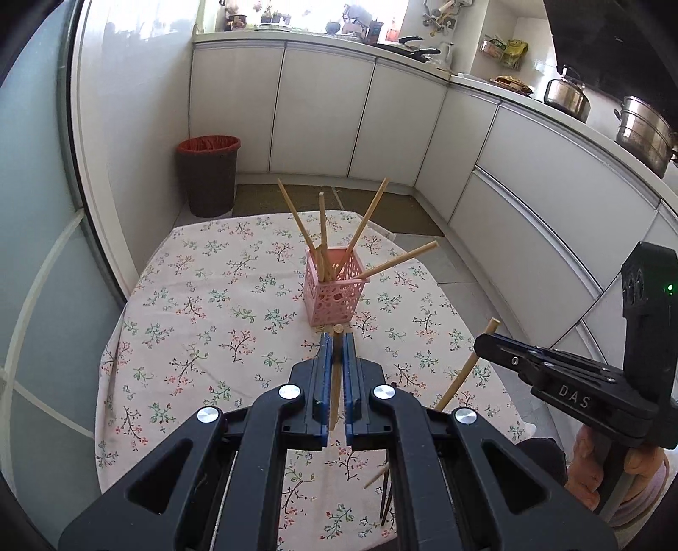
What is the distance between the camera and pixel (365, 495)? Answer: About 23.2 centimeters.
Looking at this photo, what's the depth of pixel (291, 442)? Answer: About 6.1 centimeters.
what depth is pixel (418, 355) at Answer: About 39.9 centimeters.
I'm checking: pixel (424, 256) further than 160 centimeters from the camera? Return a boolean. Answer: False
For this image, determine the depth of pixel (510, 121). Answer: About 68.9 centimeters.
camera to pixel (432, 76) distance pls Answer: About 92.4 centimeters.
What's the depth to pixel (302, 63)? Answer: About 81.7 centimeters.
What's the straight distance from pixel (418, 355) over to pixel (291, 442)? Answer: About 37.5 centimeters.
